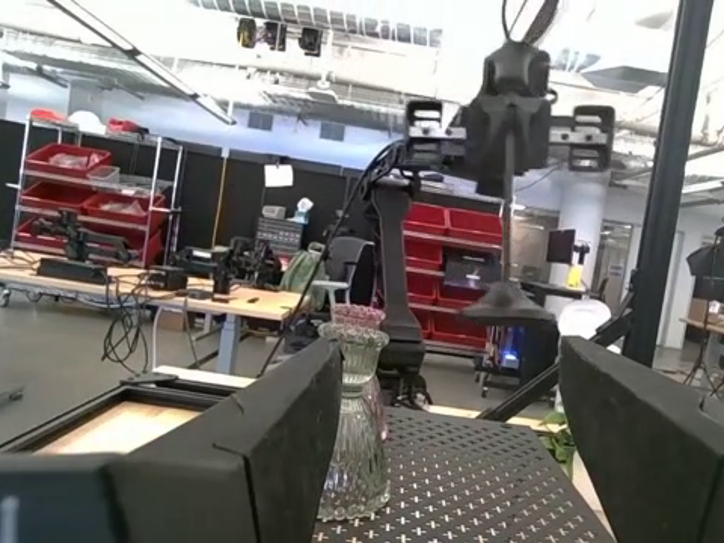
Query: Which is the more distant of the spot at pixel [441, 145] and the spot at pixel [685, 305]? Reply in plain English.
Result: The spot at pixel [685, 305].
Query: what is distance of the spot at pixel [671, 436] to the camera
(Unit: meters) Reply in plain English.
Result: Its depth is about 0.06 metres.
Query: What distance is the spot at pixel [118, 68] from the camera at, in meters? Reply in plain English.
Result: I'd estimate 4.94 metres.
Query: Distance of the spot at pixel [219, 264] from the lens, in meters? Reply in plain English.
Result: That's 2.32 metres.
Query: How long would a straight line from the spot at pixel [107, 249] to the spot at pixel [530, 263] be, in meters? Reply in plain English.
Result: About 3.56 metres.
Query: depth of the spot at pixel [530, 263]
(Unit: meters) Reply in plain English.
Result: Its depth is about 4.58 metres.
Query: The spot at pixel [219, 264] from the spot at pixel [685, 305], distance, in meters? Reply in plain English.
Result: I'd say 4.58 metres.
